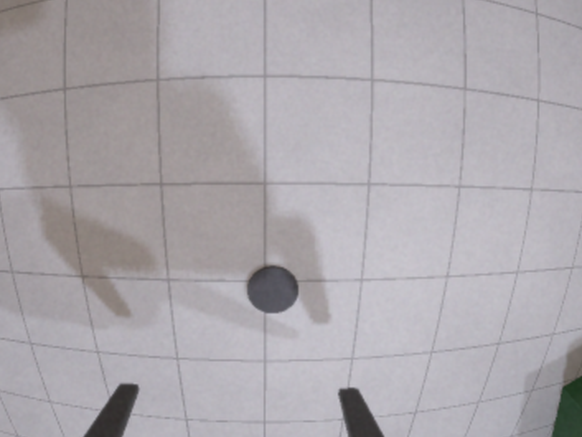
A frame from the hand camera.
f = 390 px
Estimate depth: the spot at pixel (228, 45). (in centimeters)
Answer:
11.8 cm.
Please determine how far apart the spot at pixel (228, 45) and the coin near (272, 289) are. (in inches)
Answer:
3.4 in.
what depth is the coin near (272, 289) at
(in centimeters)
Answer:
14.0 cm.
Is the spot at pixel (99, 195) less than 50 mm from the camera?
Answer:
No.
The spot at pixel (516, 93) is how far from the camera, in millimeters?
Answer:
128 mm.
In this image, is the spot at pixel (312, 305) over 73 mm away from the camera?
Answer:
Yes.
